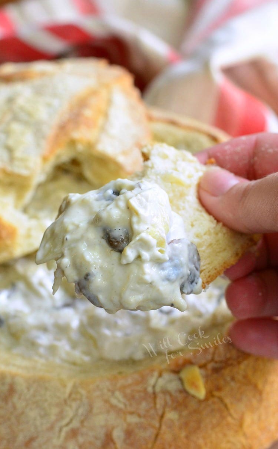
1. Measure the width of the torn bread chunk at (142, 237) from the image. [inches] Digits only.
1.9
2. Checking: how far is the bread slice at (192, 210) from my camera right now? [inches] Digits only.
8.8
